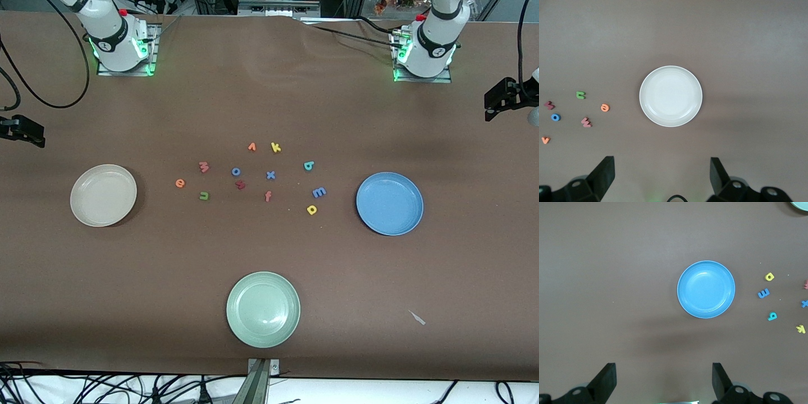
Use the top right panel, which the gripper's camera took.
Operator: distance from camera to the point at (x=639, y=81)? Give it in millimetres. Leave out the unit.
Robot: 527
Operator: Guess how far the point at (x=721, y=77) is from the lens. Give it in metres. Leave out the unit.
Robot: 0.53
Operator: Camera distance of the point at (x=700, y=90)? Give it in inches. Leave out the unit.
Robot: 20
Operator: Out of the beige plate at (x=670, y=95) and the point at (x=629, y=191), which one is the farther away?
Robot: point at (x=629, y=191)
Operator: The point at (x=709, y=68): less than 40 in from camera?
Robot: yes
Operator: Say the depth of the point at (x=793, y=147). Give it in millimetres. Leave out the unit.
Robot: 590
